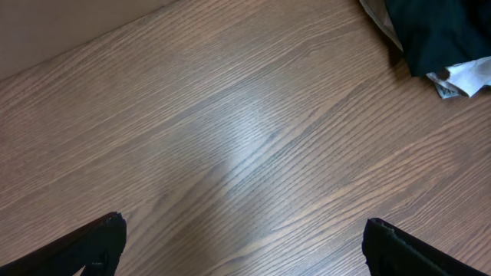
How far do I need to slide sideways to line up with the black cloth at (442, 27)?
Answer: The side-to-side move that centers the gripper on the black cloth at (442, 27) is 260 mm to the right.
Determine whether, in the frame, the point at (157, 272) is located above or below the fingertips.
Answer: In the frame, the point at (157, 272) is below the fingertips.
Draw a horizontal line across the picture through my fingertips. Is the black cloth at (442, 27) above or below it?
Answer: The black cloth at (442, 27) appears above the fingertips in the picture.
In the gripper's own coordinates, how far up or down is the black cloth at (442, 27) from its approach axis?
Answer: The end-effector-frame vertical offset from the gripper line to the black cloth at (442, 27) comes out to 61 mm up.
